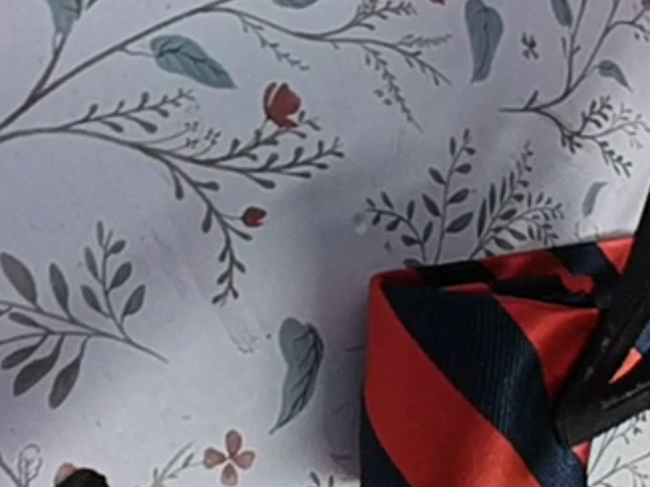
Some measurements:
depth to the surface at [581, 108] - 25.2cm
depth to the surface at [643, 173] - 27.7cm
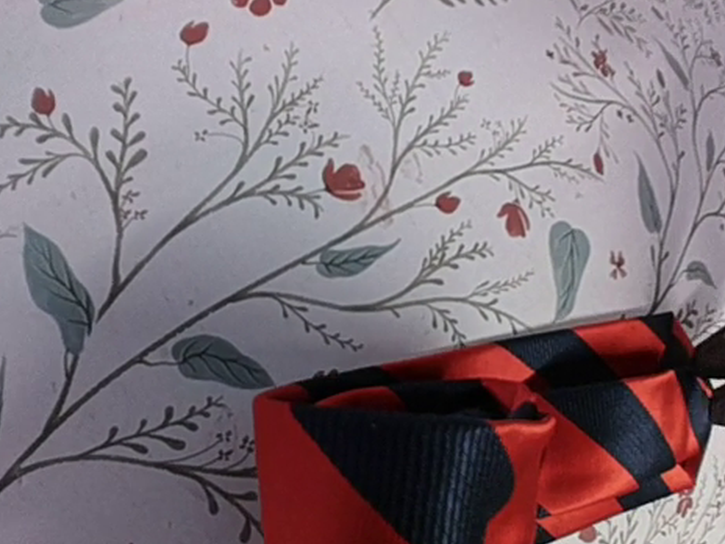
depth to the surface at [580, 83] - 18.5cm
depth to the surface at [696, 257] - 20.1cm
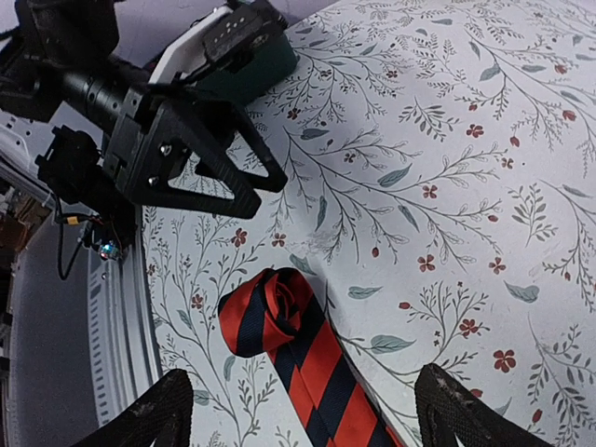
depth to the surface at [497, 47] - 28.5cm
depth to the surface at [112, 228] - 40.8cm
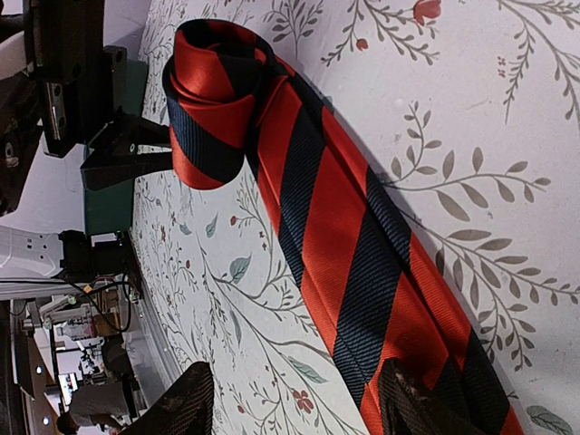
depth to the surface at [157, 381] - 45.8cm
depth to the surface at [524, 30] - 6.0cm
